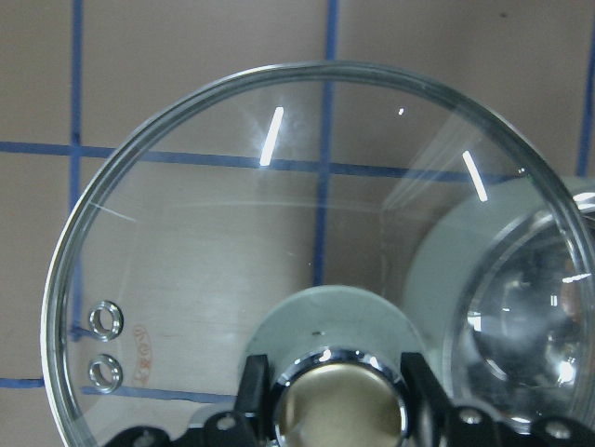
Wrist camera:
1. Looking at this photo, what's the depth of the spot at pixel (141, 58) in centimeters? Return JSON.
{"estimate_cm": 40.1}
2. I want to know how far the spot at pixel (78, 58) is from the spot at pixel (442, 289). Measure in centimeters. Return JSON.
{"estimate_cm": 38.0}
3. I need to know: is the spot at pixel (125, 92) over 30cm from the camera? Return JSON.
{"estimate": true}
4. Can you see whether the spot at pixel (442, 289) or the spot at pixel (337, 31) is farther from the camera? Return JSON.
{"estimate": "spot at pixel (337, 31)"}
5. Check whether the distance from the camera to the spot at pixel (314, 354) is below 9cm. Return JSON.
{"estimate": false}
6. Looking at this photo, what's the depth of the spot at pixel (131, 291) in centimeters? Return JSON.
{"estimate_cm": 41.1}
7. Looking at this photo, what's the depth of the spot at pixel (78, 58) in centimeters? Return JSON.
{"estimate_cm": 40.2}
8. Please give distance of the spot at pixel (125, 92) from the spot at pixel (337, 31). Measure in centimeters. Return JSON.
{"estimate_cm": 20.5}
